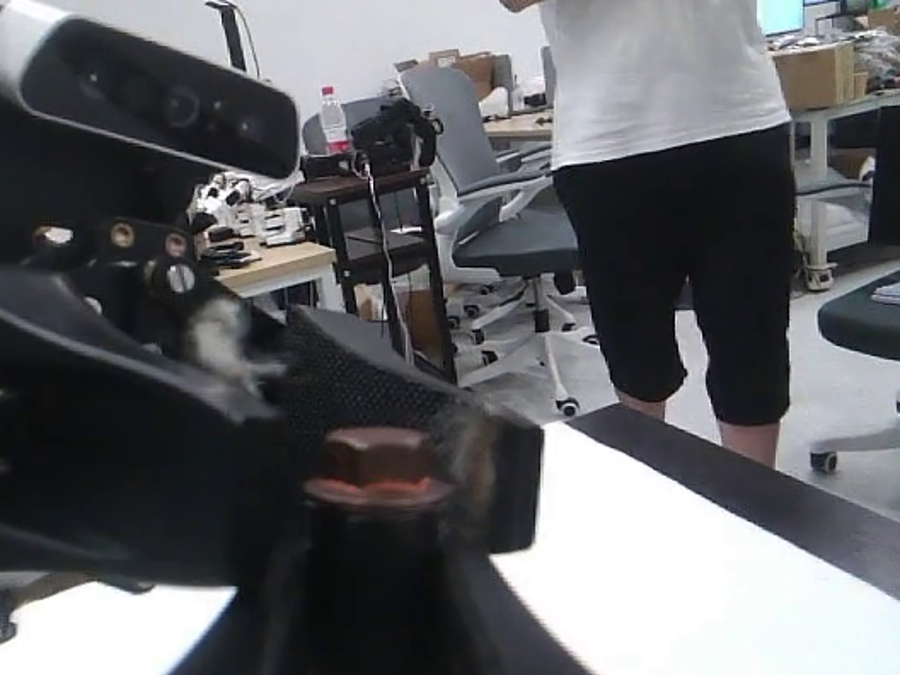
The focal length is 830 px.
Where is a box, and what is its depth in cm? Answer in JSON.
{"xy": [819, 72], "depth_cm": 275.3}
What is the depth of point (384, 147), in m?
1.977
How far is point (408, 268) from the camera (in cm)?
216.9
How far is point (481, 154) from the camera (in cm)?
254.2
